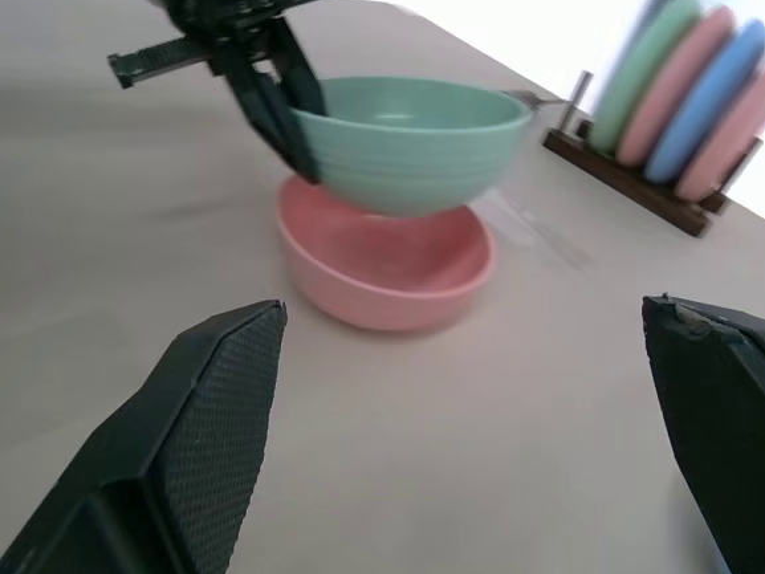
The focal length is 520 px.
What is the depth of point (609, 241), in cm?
48.3
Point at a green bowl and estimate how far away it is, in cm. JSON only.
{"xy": [407, 147], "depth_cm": 24.1}
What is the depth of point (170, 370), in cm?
7.0
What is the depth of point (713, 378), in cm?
7.5
